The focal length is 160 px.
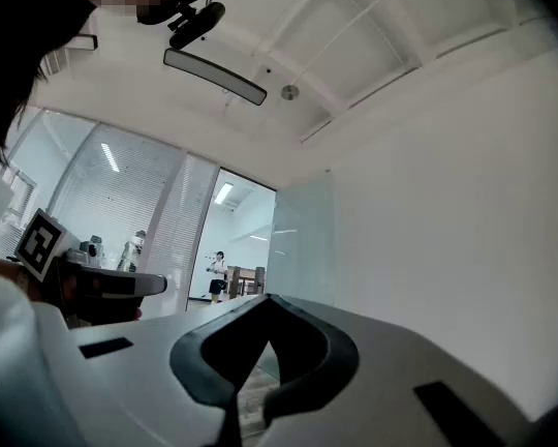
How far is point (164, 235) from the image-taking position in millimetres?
1347

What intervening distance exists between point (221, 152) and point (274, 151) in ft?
3.059

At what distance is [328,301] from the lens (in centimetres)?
129.8

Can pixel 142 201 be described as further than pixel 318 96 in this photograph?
No

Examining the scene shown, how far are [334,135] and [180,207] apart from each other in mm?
2425

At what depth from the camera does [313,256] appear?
1.560 m

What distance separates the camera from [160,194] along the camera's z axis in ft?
4.526

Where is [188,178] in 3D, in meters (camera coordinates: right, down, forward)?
(-1.041, -0.513, 1.589)

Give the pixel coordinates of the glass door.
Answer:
(300, 230)

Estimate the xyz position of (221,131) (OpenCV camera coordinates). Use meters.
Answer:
(-0.820, -1.314, 1.944)

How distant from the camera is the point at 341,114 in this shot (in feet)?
6.960

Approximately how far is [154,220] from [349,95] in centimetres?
319.0

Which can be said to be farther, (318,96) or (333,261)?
(318,96)

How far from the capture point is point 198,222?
158.0 cm

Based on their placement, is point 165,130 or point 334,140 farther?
point 334,140

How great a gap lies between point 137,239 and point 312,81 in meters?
2.952

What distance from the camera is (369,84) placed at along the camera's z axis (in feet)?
5.451

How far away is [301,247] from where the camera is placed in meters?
1.704
